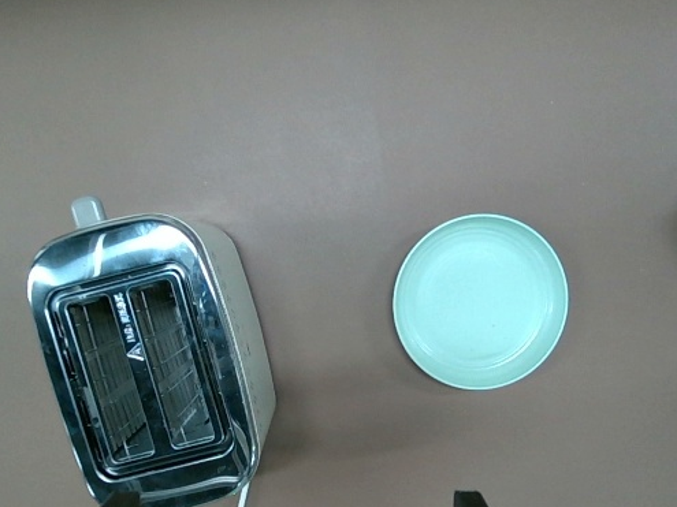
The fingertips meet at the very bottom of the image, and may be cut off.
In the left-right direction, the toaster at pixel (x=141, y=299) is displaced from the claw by 14.9 cm left.
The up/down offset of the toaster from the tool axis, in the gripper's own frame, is 4.0 cm up.
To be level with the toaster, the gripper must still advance 28.0 cm.
